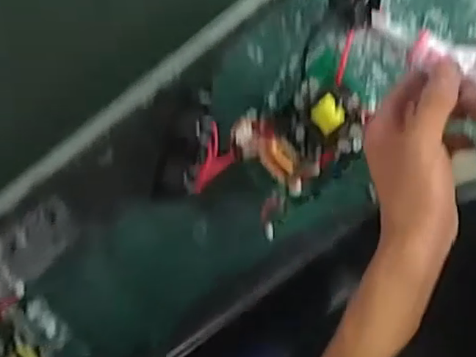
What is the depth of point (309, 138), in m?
0.61
